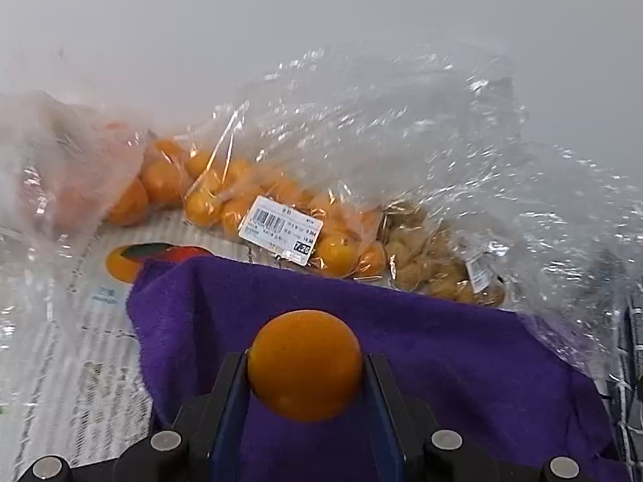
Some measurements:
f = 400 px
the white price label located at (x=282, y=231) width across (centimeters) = 3.9
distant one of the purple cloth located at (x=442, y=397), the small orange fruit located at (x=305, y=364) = purple cloth
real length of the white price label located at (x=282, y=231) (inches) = 2.3
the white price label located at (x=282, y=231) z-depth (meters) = 0.305
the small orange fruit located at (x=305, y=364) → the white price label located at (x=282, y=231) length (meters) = 0.207
